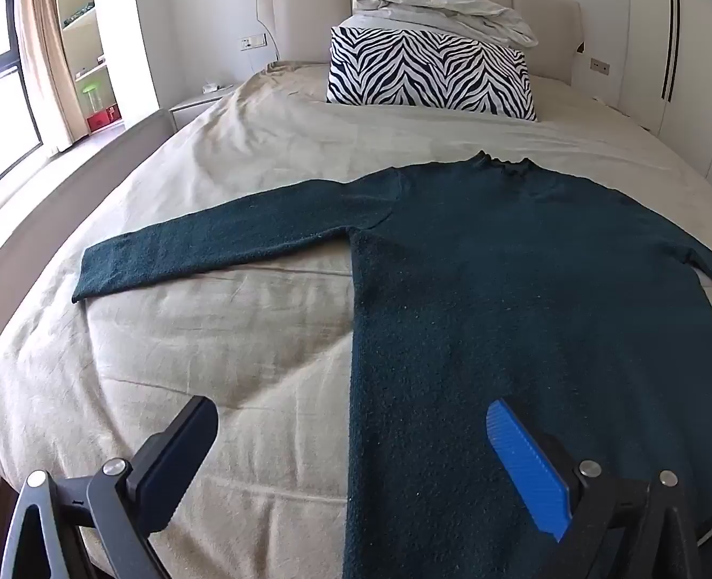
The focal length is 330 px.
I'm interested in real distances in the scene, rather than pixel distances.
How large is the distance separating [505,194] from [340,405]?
1.082ft

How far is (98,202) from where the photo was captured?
112.4 cm

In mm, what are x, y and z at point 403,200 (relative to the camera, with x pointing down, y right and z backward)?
(-108, 58, -385)

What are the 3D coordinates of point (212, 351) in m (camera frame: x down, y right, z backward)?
(0.050, -0.118, -0.248)

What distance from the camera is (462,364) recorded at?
23.3cm

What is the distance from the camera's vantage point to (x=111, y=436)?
189 mm

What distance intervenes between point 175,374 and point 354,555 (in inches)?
7.48

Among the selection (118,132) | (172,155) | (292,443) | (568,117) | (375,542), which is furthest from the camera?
(118,132)

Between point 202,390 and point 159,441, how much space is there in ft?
0.556

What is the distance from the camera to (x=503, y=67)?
70.6 centimetres

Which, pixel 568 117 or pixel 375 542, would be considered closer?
pixel 375 542

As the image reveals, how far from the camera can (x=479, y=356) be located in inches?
9.26

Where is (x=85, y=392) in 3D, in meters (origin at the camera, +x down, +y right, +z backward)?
(0.093, -0.250, -0.215)

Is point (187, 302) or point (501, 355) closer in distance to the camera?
point (501, 355)

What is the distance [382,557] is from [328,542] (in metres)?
0.034

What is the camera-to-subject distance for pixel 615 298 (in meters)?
0.258

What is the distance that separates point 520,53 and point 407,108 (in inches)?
18.47

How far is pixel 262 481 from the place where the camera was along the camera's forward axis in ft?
0.592

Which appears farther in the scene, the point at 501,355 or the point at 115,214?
the point at 115,214

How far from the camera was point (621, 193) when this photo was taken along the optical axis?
0.392m

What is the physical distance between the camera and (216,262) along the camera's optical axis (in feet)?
1.033

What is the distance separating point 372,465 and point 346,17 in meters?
1.958

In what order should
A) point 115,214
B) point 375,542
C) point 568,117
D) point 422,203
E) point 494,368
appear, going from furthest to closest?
point 568,117 > point 115,214 > point 422,203 > point 494,368 > point 375,542
